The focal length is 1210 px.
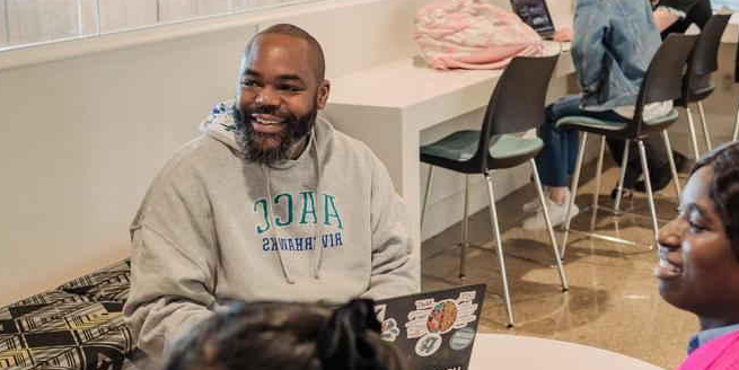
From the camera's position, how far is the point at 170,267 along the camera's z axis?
6.86 ft

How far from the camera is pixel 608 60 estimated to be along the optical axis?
16.1 feet

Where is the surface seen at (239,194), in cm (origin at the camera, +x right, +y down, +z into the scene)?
(-24, 2, 220)

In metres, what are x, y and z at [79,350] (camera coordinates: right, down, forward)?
(-0.68, 0.39, 2.84)

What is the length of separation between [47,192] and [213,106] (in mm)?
717

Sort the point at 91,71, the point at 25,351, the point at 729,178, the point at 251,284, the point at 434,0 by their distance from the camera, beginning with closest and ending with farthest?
the point at 729,178 < the point at 251,284 < the point at 25,351 < the point at 91,71 < the point at 434,0

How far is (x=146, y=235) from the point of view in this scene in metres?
2.13

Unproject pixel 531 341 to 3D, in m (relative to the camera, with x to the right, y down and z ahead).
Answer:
(0.28, 0.27, 2.09)

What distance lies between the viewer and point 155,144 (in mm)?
3796

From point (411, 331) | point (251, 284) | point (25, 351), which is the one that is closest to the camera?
point (411, 331)

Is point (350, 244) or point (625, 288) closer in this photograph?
point (350, 244)

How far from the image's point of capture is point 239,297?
2.19 metres

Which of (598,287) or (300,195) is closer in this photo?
(300,195)

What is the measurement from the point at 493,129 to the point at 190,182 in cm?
217

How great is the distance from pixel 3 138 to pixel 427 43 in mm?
2126

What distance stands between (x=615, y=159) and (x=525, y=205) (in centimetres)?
55

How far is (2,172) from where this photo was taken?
3.25 metres

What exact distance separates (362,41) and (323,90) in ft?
8.04

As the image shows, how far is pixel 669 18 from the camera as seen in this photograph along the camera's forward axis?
19.3 feet

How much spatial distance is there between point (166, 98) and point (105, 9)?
33cm

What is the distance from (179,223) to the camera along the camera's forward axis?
7.03 feet

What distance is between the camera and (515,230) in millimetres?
5469
